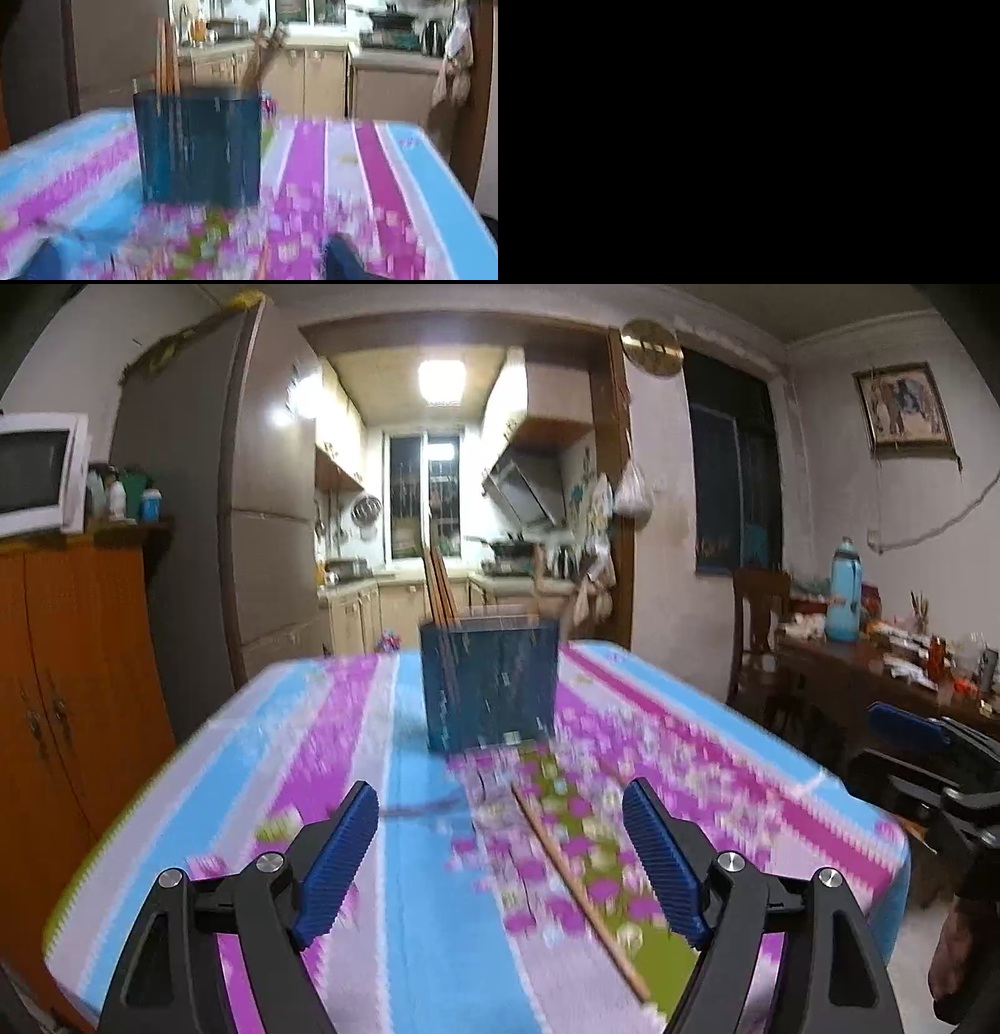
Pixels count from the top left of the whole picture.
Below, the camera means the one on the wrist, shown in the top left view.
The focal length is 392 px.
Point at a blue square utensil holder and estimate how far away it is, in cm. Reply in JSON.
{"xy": [201, 150], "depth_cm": 42.7}
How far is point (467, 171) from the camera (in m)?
1.394
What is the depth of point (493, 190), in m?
1.284
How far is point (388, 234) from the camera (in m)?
0.368
